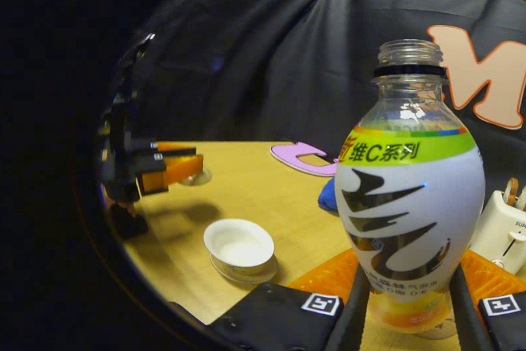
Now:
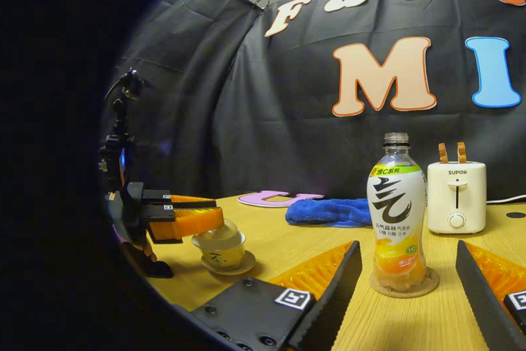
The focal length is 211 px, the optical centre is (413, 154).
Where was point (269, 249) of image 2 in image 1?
[291, 245]
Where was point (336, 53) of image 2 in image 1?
[431, 29]
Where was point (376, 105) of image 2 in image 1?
[458, 103]
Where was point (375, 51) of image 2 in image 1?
[476, 44]
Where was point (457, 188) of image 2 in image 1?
[514, 240]
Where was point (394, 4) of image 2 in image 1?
[508, 1]
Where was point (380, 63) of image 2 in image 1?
[478, 59]
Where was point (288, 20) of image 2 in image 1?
out of view
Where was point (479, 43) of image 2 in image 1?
out of view
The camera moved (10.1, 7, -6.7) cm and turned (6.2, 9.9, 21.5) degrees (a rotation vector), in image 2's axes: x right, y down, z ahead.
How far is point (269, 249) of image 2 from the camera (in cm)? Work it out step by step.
In image 1: (291, 245)
Lens distortion: too large to triangulate
Depth by eye ≈ 29.1 cm
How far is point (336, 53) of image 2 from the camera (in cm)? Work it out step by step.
In image 1: (431, 29)
Lens distortion: too large to triangulate
Depth by eye ≈ 75.9 cm
